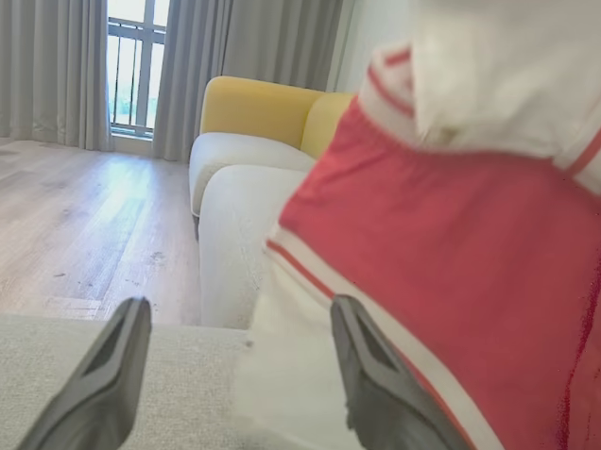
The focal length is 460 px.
Of the two, pixel (33, 341) and pixel (16, 200), which is closest to the camera?
pixel (33, 341)
Could you estimate how far pixel (132, 152) is from the camera? I need it in centimeters.
349
Is pixel (513, 105) further away from the camera than pixel (217, 390)? Return a boolean.
false
Say the depth of pixel (175, 34). I need it in centimeters.
334
Pixel (120, 143) closer than 800 centimeters to the lens? Return a boolean.
true
Estimate the true distance between pixel (16, 200) and pixel (513, 105). I need it in centimeters.
212
